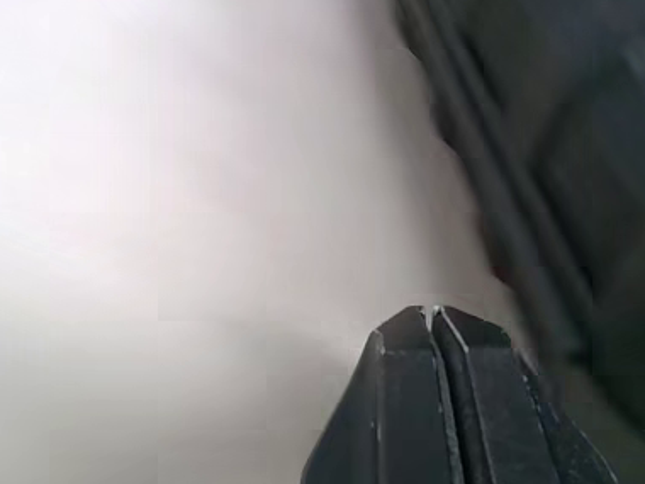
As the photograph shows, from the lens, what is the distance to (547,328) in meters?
0.096

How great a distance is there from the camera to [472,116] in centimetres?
13.9

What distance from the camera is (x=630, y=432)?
0.279ft

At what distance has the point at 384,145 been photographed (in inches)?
6.85

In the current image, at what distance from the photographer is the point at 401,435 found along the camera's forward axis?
6.3 centimetres

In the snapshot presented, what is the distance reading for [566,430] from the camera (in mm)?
65

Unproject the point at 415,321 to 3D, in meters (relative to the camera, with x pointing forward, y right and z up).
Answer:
(0.084, 0.012, -0.010)

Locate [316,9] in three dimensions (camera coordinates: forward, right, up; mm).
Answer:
(215, -2, 72)

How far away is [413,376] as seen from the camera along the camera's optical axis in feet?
0.230

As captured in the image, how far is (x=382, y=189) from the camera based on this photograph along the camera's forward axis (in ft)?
0.532

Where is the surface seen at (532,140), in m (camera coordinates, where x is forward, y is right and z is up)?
(0.116, 0.036, 0.018)

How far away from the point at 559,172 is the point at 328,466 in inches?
2.60

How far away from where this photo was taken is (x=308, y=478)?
0.064m
